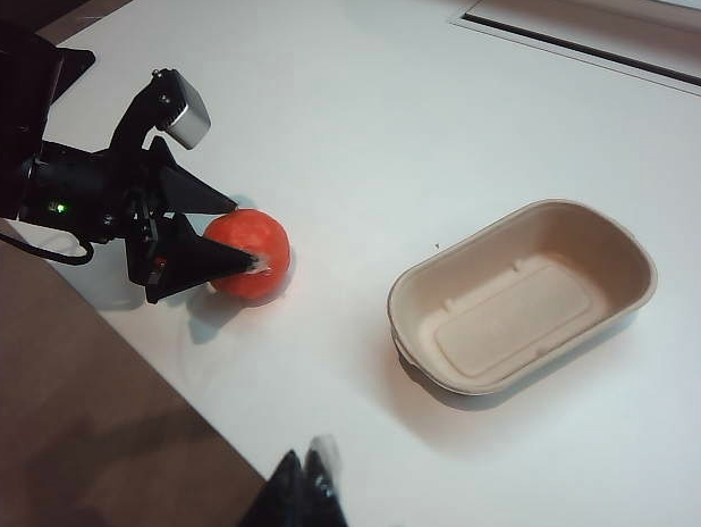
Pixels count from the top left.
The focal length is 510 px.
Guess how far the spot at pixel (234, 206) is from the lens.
45.7 centimetres.
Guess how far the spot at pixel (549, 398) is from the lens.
36.9 centimetres.
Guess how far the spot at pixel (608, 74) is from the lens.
56.4 centimetres.
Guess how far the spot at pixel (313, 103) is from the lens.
61.6 centimetres.
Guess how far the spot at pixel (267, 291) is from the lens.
44.7 centimetres.
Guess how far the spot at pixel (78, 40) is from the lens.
80.4 centimetres.
